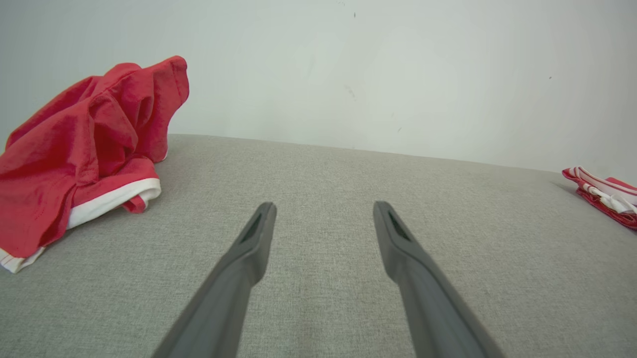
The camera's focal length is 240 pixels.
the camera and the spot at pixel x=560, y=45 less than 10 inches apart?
Nope.
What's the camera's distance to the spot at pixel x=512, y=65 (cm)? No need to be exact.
Roughly 62 centimetres.
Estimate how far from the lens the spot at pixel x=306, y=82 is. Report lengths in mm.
Roughly 614 millimetres.
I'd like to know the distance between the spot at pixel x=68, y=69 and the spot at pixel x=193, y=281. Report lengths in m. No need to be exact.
Roughly 0.73 metres.
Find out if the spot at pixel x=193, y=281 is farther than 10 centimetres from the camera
Yep.
